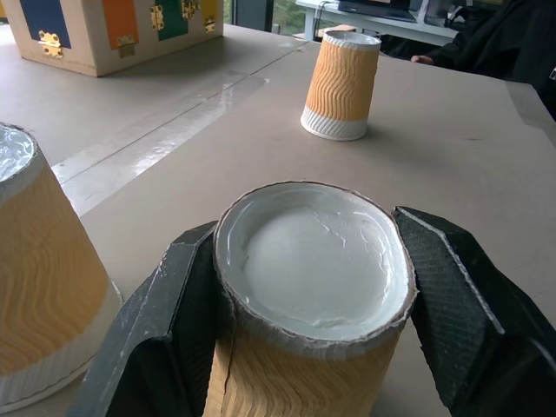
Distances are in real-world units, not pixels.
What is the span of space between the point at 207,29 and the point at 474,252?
0.588 metres

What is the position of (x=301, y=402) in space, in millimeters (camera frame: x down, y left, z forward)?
(45, -5, 79)

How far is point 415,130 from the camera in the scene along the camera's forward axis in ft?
1.201

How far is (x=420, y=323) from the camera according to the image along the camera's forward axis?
8.3 centimetres

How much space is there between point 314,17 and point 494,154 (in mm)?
1292

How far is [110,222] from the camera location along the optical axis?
211mm

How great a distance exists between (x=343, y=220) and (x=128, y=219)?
0.162 meters

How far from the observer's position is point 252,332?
0.242 ft

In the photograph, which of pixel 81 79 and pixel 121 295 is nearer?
pixel 121 295

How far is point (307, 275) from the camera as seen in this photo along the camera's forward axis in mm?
84

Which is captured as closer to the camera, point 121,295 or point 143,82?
point 121,295

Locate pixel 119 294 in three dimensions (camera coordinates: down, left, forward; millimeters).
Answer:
(41, 79, 167)

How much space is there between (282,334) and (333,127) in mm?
280

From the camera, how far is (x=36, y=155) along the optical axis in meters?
0.108

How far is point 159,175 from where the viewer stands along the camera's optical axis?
25.7 centimetres

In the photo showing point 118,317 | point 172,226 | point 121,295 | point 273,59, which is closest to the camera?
point 118,317

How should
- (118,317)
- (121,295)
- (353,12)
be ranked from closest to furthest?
(118,317) < (121,295) < (353,12)

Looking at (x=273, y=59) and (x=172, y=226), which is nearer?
(x=172, y=226)

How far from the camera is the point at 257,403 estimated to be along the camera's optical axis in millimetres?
84

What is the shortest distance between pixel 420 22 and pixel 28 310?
59.27 inches

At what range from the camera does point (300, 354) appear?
7.1cm

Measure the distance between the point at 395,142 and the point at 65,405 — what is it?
12.72 inches

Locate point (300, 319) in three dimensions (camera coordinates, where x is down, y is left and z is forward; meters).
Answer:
(0.024, -0.004, 0.075)
